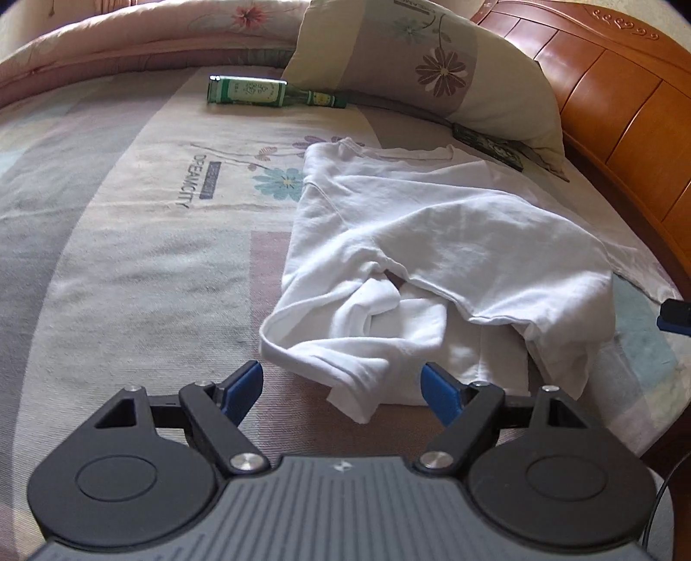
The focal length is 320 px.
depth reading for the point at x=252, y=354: 0.194 meters
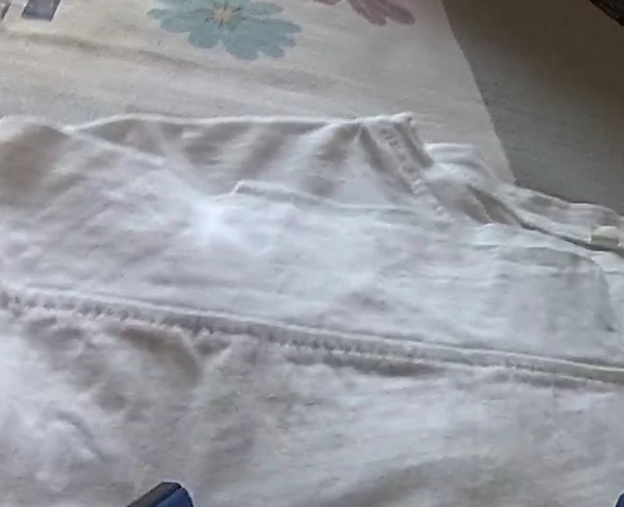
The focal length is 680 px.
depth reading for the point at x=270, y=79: 0.285 meters
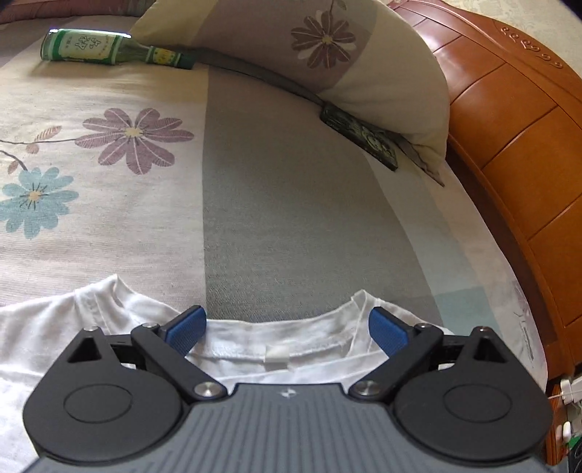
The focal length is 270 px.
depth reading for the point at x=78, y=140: 0.165 meters
